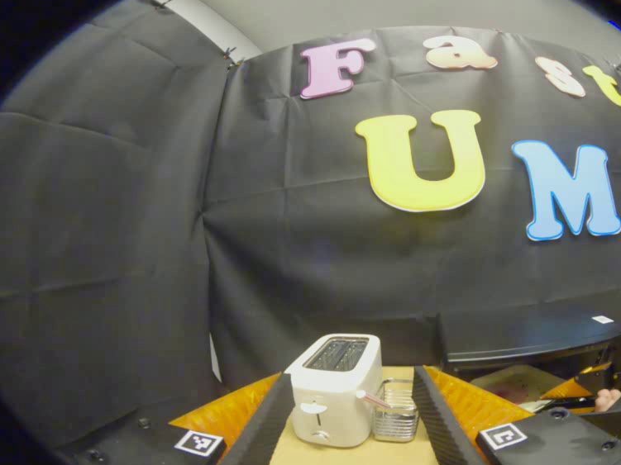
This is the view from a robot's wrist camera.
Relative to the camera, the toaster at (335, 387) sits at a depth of 31.1 cm.
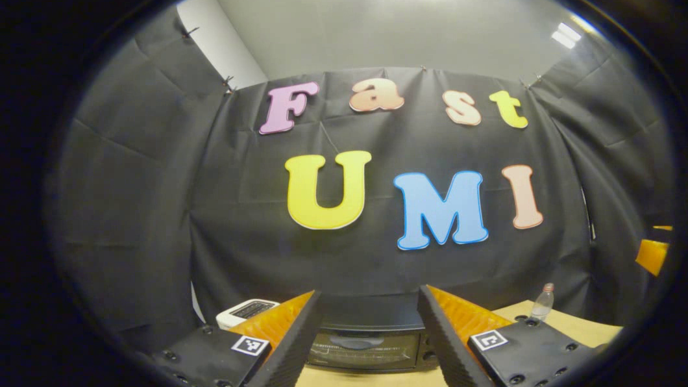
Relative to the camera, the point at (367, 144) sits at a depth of 84.6 cm.
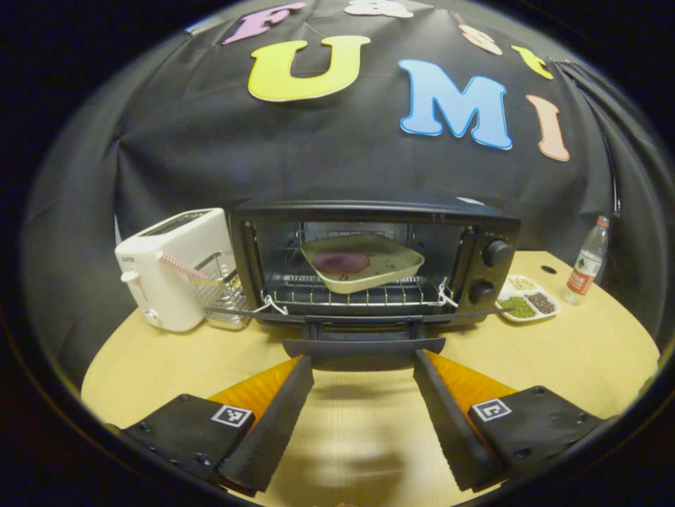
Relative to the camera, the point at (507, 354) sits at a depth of 21.9 cm.
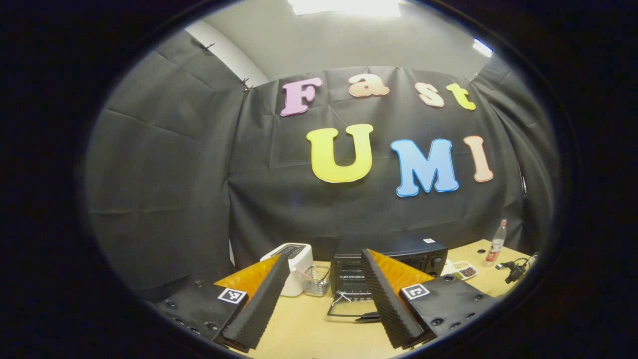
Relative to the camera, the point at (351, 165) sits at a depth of 75.9 cm.
